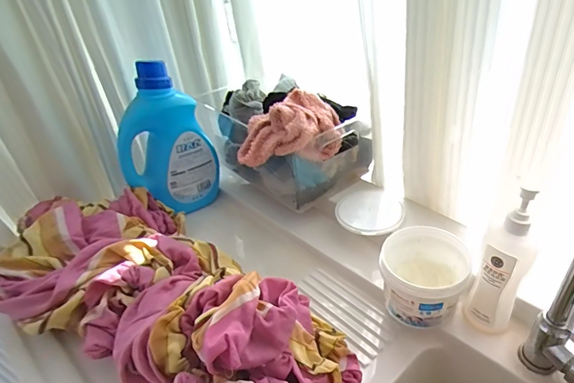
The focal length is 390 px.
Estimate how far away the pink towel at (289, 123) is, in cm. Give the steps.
Endpoints: (240, 146), (340, 146)
Real span ≈ 16.8 cm
Span in the image = 340 - 240 = 100 px
Depth = focal length * real span / span in the image = 390 * 16.8 / 100 = 65.5 cm
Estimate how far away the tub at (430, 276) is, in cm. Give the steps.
Endpoints: (424, 225), (424, 328)
Real span ≈ 14.8 cm
Span in the image = 328 - 225 = 103 px
Depth = focal length * real span / span in the image = 390 * 14.8 / 103 = 56.0 cm
